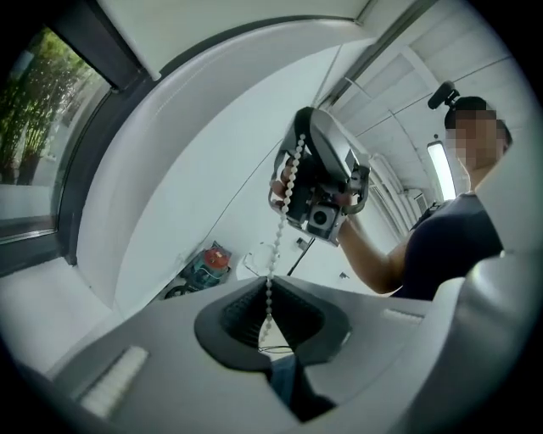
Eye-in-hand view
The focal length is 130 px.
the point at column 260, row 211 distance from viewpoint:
1.67 m
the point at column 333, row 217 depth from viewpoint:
0.15 m
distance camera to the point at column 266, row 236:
1.68 m
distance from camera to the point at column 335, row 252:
2.01 m
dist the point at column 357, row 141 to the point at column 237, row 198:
1.72 m
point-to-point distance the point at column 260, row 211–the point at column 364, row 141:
1.97 m
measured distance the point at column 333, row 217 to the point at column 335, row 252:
2.26 m
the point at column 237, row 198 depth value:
1.23 m
